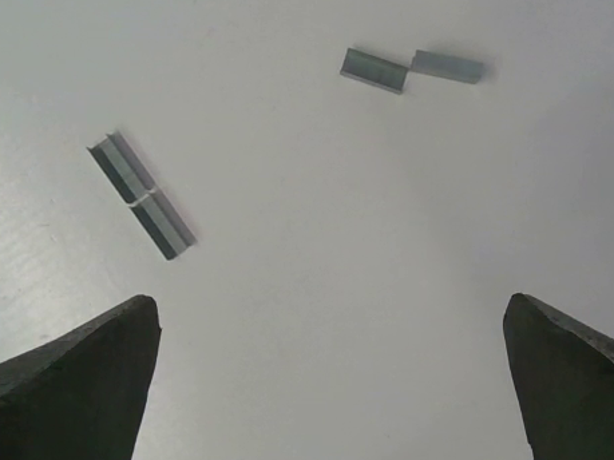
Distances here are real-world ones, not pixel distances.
**Pixel x=454, y=348 to pixel x=562, y=384, how far? Reply in plain English.**
Close to 0.193 m.

**Pixel x=582, y=371 to pixel x=543, y=143, how far? Reply in plain English.**
Close to 0.219 m.

**Pixel x=506, y=102 to pixel x=56, y=153, how far? Reply in plain English.**
Close to 0.234 m.

**From where this photo was taken, how far away is pixel x=506, y=102? Reply in plain English.**
Around 0.296 m.

**i need the depth for pixel x=582, y=371
Reply in plain English.**
Roughly 0.101 m from the viewpoint.

**More than 0.12 m between the camera and pixel x=543, y=143? (yes/no)**
yes

**So which is further, pixel x=56, y=153 or pixel x=562, y=384? Reply in plain English.**
That's pixel x=56, y=153.

